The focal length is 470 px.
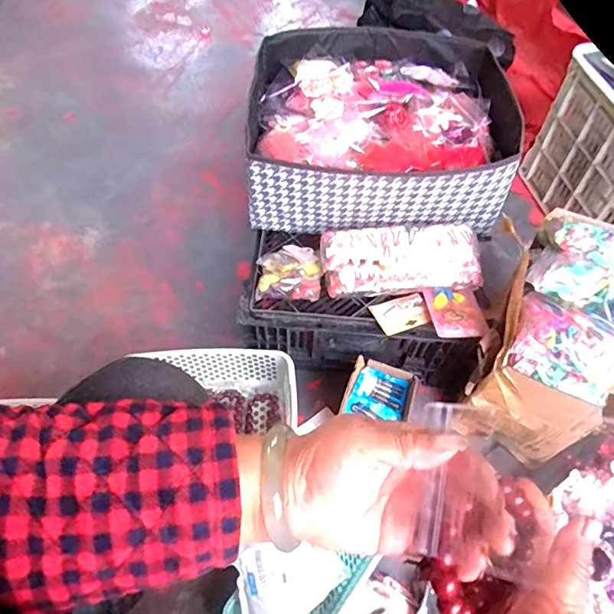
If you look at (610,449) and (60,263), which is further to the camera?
(60,263)

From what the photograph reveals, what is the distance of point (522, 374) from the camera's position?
1.973ft

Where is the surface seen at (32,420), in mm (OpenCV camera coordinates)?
(-163, 67, 280)

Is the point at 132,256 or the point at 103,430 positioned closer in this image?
the point at 103,430

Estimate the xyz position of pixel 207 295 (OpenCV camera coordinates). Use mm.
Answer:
(-211, -24, 1007)

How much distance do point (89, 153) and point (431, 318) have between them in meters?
1.076

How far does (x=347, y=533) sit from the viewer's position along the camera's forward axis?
0.926 feet

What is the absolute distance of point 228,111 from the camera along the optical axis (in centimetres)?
128.8

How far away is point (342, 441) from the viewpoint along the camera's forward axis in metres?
0.264

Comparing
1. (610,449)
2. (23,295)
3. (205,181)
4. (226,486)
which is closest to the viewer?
(226,486)

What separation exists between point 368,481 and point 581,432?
0.483 metres

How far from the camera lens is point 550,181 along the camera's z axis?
1.066 m

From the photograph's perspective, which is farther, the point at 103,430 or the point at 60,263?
the point at 60,263

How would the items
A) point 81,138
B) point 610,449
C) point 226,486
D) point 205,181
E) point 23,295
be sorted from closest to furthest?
point 226,486
point 610,449
point 23,295
point 205,181
point 81,138

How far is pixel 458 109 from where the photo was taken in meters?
0.761

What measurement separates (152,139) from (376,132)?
78.8 cm

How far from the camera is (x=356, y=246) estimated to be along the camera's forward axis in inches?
27.40

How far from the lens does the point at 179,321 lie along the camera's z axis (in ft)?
3.247

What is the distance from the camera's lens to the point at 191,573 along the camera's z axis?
0.904 feet

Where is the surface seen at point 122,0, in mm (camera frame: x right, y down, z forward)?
(-622, -1036, 1597)

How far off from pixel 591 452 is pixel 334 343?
0.447m

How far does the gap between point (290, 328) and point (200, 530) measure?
0.478 m

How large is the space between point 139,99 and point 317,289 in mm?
993
